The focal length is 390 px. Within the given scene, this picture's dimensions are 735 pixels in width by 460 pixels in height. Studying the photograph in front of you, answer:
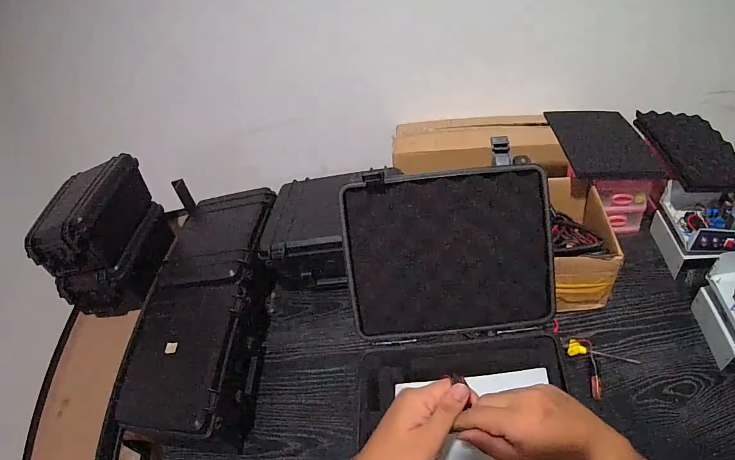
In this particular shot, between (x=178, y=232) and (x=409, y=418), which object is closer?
(x=409, y=418)

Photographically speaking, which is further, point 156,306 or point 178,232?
point 178,232

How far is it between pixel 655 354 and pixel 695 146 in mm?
454

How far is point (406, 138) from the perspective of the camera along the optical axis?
108.8 cm

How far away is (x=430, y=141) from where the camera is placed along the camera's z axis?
3.414ft

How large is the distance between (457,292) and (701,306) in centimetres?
45.6

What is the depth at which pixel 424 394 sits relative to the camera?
33.7cm

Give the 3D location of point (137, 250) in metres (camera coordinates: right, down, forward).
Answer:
(-0.474, 0.027, 0.703)

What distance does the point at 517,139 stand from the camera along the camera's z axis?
1030 mm

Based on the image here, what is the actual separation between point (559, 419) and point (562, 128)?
62.4 centimetres

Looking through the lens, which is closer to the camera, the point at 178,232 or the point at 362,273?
the point at 362,273

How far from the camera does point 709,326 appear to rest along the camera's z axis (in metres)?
0.461

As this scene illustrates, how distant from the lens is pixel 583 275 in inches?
20.60

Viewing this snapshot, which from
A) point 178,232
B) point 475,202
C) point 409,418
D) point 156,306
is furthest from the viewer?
point 178,232

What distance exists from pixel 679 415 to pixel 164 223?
103.7 centimetres

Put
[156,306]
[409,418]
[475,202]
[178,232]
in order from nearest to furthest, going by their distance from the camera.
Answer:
1. [409,418]
2. [475,202]
3. [156,306]
4. [178,232]

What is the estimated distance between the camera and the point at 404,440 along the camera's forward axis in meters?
0.311

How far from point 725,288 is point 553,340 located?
348 mm

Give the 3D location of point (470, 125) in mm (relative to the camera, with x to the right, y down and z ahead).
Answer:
(288, -307, 1082)

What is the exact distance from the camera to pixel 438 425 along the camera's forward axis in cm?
31.3

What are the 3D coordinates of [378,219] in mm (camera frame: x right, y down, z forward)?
(15, -13, 529)

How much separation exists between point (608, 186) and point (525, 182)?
29.0cm

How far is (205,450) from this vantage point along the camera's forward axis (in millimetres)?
530
